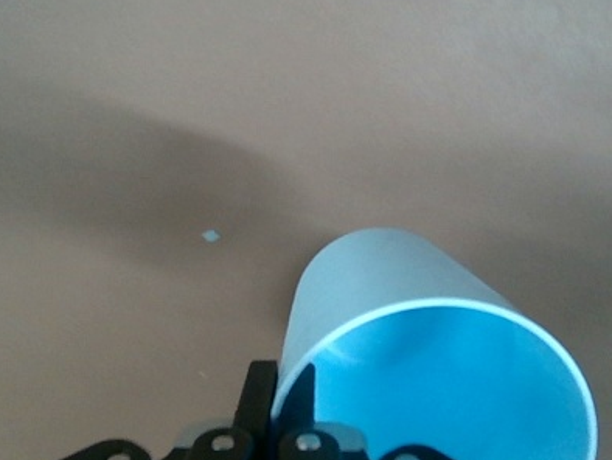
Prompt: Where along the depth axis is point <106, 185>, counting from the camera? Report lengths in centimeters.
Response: ~32.1 centimeters

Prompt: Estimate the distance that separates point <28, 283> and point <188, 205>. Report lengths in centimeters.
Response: ~10.0 centimeters

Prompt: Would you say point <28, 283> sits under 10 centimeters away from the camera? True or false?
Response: False

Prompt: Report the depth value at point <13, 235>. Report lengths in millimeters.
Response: ~328 millimeters

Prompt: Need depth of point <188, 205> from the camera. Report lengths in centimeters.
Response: ~32.8 centimeters

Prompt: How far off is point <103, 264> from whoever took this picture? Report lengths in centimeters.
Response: ~33.7 centimeters

